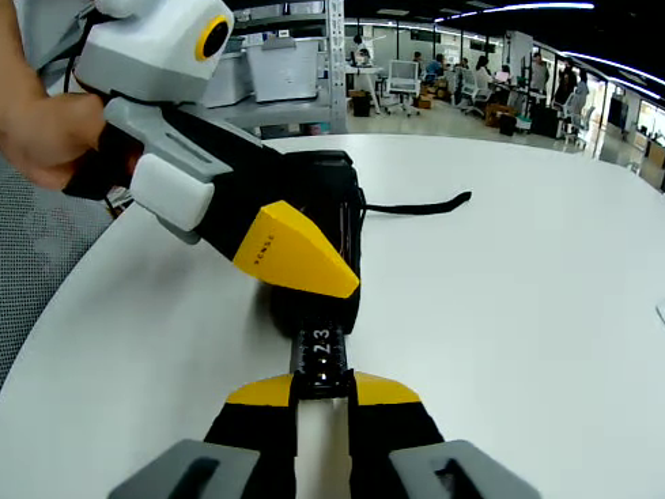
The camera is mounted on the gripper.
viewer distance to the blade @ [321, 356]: 12.4 centimeters
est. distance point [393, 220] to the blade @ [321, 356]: 16.0 centimeters
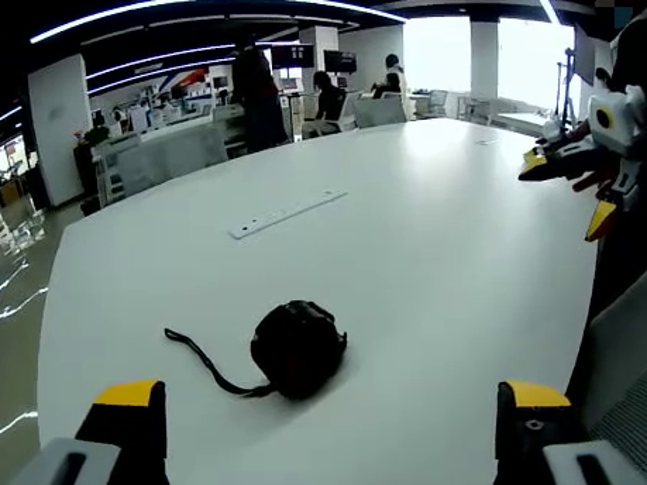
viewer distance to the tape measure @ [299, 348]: 25.5 centimeters
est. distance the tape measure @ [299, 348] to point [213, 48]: 705.9 centimeters
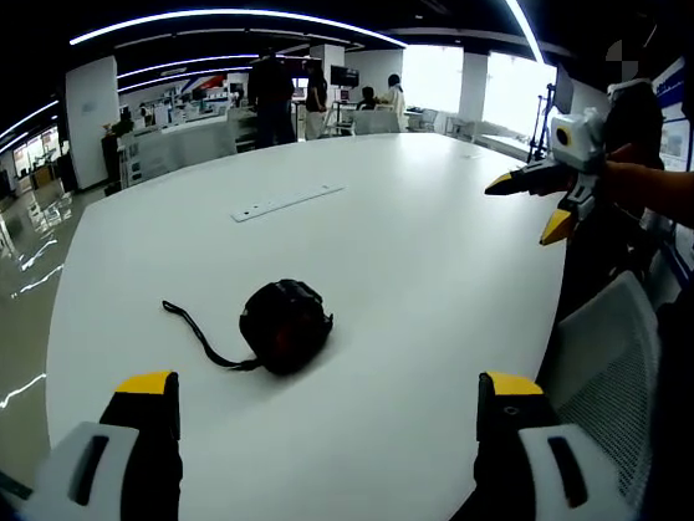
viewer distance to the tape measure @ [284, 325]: 22.8 centimeters
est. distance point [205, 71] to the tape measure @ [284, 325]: 705.2 centimeters
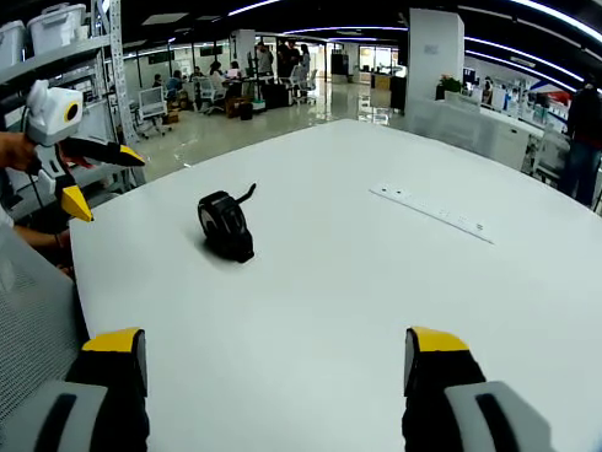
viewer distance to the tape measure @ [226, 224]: 34.7 centimeters
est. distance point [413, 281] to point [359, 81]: 605.4 centimeters
